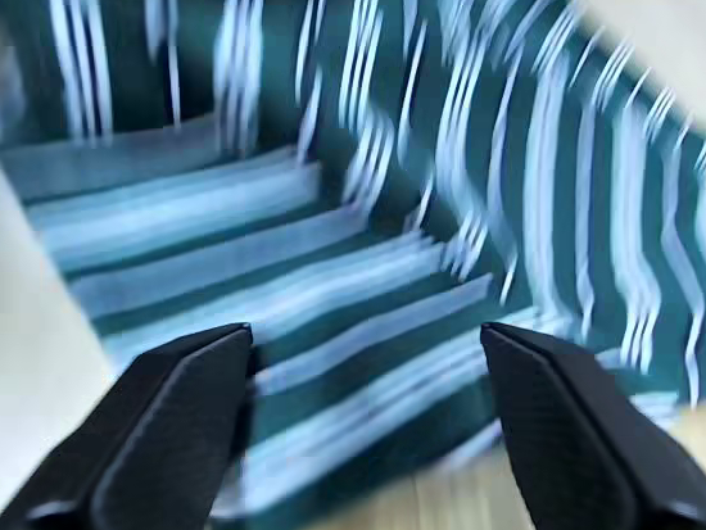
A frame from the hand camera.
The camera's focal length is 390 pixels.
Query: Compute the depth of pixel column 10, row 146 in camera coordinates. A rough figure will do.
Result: 11 centimetres.
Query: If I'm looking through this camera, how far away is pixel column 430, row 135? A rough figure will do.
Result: 16 centimetres.
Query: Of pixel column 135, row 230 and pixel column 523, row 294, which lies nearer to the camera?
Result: Pixel column 135, row 230.
